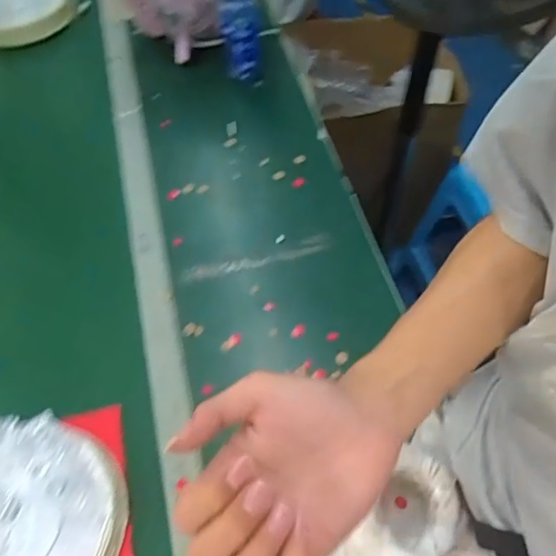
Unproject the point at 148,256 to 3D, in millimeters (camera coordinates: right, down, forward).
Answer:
(-188, -32, 766)

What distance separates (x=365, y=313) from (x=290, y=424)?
1.364 feet

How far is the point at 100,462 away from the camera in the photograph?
0.577 m

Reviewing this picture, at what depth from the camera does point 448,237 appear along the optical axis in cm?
139.9

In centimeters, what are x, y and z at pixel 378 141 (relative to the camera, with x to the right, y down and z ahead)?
(23.7, -32.2, 119.7)

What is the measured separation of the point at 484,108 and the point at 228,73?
600 mm

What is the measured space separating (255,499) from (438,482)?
0.346 meters

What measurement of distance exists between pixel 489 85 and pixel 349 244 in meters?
0.652

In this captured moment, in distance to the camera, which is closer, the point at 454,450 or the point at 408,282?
the point at 454,450

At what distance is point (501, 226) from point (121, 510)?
486 millimetres

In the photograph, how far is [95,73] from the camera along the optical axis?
1276 mm

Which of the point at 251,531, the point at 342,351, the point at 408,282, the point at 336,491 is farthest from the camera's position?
the point at 408,282

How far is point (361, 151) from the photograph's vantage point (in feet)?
3.958

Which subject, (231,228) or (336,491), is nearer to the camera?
(336,491)

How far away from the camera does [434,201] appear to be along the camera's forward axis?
4.100ft

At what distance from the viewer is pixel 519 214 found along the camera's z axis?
0.351m

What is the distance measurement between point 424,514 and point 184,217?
0.530m

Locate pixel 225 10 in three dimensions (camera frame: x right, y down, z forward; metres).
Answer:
(-0.090, -0.460, 0.884)

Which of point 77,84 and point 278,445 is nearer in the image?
point 278,445

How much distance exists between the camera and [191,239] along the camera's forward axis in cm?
78.8

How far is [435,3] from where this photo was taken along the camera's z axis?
0.639 metres

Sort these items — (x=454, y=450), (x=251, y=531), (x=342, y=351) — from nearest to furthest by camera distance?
(x=251, y=531), (x=454, y=450), (x=342, y=351)

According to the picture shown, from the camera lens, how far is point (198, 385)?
666 mm
